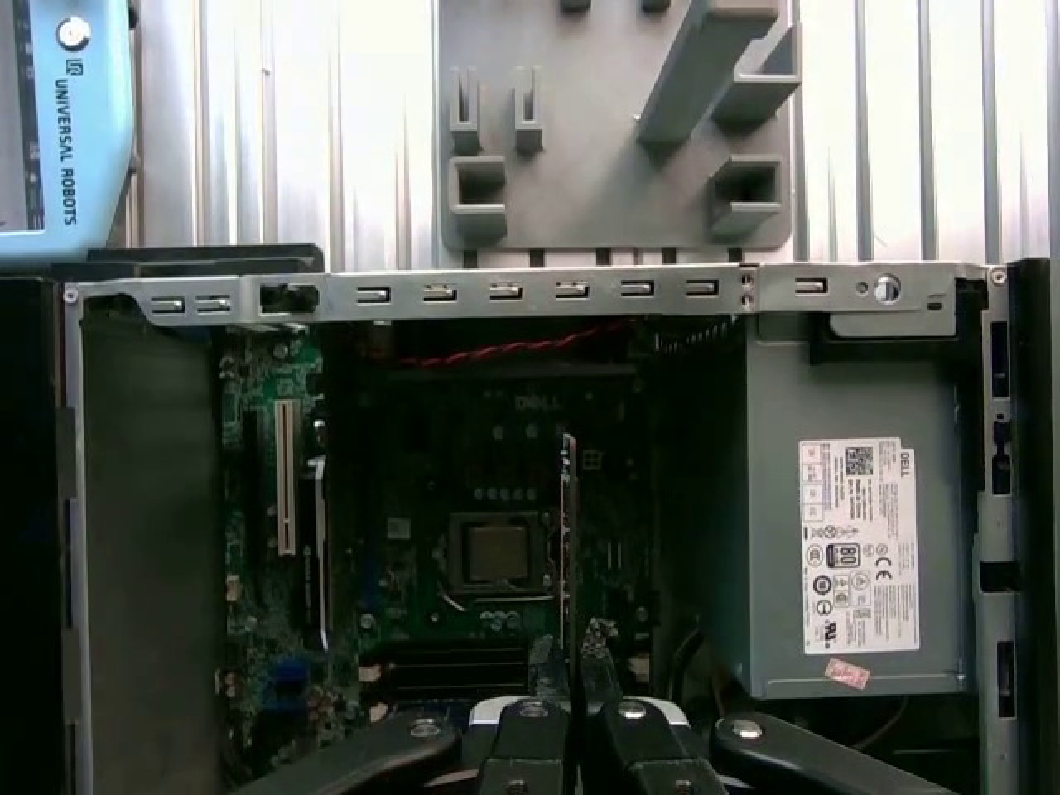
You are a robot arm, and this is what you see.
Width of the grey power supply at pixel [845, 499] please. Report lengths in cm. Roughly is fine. That'd be about 10 centimetres.
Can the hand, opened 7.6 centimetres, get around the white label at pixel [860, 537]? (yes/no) yes
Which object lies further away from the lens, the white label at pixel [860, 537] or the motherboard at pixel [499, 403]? The motherboard, I'd say.
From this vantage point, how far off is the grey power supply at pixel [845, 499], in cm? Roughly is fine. 24 centimetres from the camera.
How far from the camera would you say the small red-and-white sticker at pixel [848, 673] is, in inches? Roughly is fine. I'd estimate 9 inches.
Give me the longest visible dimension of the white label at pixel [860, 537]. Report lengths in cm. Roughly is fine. Approximately 8 centimetres.
